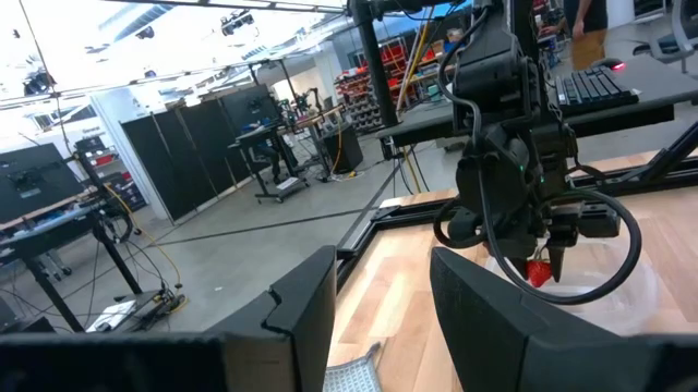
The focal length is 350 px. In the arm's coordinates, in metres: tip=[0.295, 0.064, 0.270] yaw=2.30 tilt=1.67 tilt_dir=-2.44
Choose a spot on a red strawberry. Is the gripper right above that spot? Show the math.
Red strawberry: pixel (537, 271)
Going straight down, the gripper lands: below the picture
Error right in the picture ≈ 0.144 m
Error up in the picture ≈ 0.253 m
Picture right, in the arm's axes = (cos(yaw), sin(yaw)) = (cos(2.30), sin(2.30)) = (-0.666, 0.746)
Picture up, in the arm's axes = (-sin(yaw), cos(yaw)) = (-0.746, -0.666)
Move = error right · picture right + error up · picture up = 0.144 · (-0.666, 0.746) + 0.253 · (-0.746, -0.666) = (-0.285, -0.061) m
Goal = tip + move = (0.295, 0.064) + (-0.285, -0.061) = (0.010, 0.003) m
Length of the move = √((-0.285)² + (-0.061)²) = 0.291 m
Lined up (within 0.02 m)? 0.291 ≥ 0.02, so no
